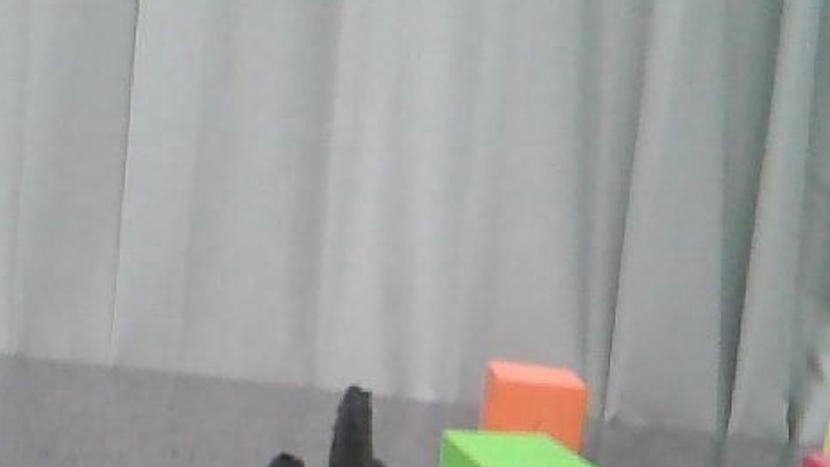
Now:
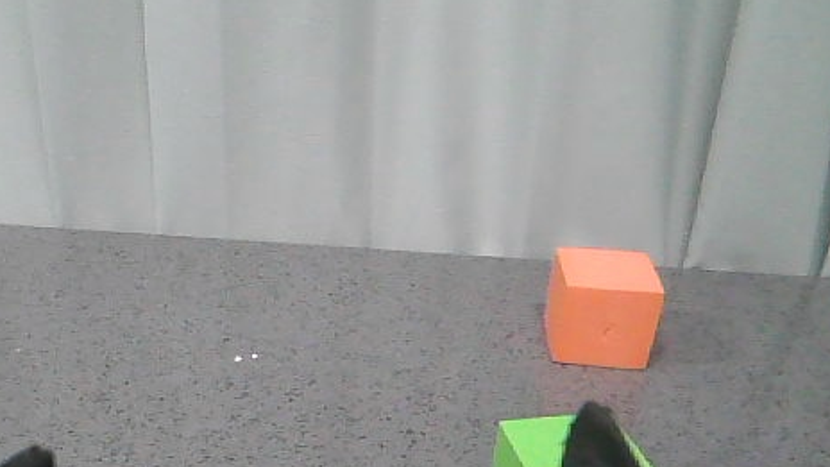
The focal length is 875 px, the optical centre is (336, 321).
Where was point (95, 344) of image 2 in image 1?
[43, 419]
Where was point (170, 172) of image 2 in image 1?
[131, 304]
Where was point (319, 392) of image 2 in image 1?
[264, 462]
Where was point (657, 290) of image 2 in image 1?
[580, 390]
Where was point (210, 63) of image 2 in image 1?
[181, 206]
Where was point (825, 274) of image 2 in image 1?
[731, 431]
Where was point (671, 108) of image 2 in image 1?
[582, 269]
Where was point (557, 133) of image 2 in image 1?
[485, 286]
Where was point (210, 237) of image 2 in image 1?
[161, 369]
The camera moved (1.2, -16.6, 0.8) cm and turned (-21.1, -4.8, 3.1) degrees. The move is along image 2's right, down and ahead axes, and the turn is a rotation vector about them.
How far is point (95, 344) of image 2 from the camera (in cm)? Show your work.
In image 1: (43, 419)
Lens distortion: small
Without the rotation = (43, 419) rotated by (21.1, 4.8, -3.1) degrees = (114, 107)
Parallax in y = 107 - 344 = -237 px
Pixels from centre = 107 - 321 = -214 px
Depth = (focal length × move down - pixels from centre × move ahead) / parallax = (875 × (-16.6) - (-214) × 0.8) / (-237) = (-14525 - (-171.2)) / (-237) = -14353.8 / (-237) = 60.6 cm
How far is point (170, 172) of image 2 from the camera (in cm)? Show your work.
In image 1: (131, 304)
Lens distortion: small
Without the rotation = (131, 304) rotated by (21.1, 4.8, -3.1) degrees = (185, -23)
Parallax in y = -23 - 172 = -195 px
Pixels from centre = -23 - 321 = -344 px
Depth = (focal length × move down - pixels from centre × move ahead) / parallax = (875 × (-16.6) - (-344) × 0.8) / (-195) = (-14525 - (-275.2)) / (-195) = -14249.8 / (-195) = 73.1 cm
